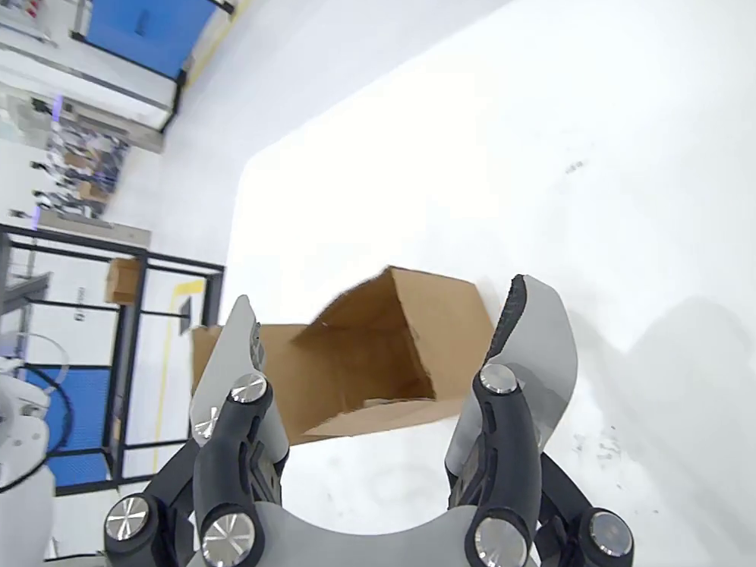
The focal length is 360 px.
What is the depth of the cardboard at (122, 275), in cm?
122.1
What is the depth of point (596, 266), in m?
0.206
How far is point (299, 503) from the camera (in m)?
0.392
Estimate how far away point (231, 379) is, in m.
0.094
